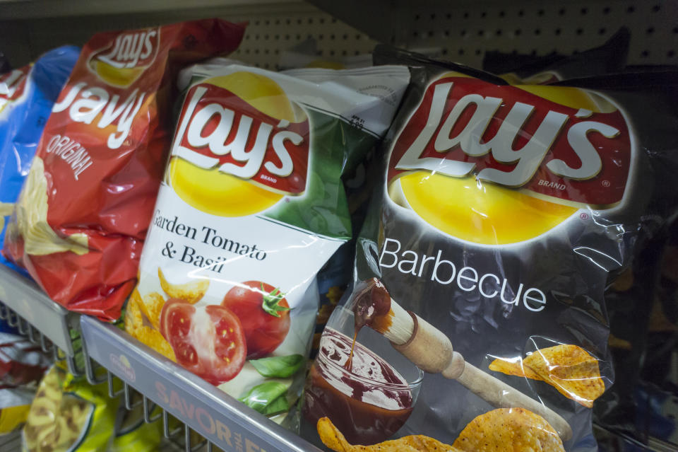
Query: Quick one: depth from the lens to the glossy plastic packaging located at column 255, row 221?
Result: approx. 0.399 meters
